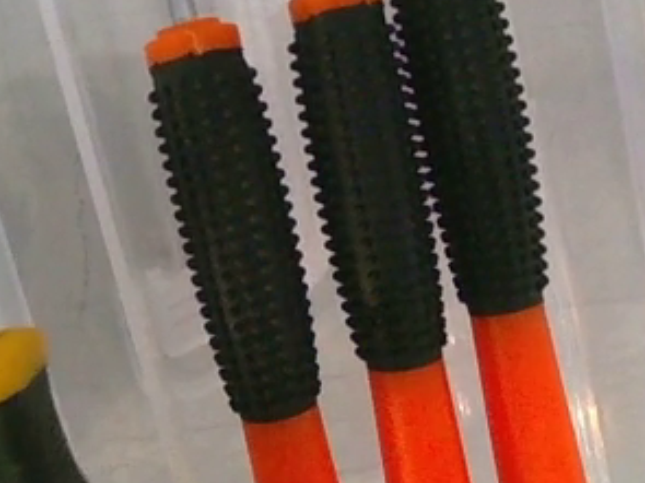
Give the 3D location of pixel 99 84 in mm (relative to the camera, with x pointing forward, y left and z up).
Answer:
(205, 54, 38)

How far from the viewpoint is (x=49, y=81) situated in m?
0.20

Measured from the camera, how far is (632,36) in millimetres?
235

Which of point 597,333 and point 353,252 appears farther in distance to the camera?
point 597,333

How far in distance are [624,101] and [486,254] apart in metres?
0.15

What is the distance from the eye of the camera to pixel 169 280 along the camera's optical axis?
21.4 cm

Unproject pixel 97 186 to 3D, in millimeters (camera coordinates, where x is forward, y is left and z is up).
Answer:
(208, 55, 13)

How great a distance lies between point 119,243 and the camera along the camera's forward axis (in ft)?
0.69

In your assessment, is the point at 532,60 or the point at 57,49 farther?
the point at 532,60

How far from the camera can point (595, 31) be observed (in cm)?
23.3

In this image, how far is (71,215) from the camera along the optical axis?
0.21m

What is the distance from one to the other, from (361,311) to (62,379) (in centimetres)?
12.7

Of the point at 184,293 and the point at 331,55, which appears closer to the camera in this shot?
the point at 331,55

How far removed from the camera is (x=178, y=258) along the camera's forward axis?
0.21 m

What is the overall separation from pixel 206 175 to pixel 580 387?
171 millimetres

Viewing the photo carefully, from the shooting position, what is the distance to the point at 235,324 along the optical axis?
0.349ft

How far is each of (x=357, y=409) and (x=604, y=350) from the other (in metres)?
0.07

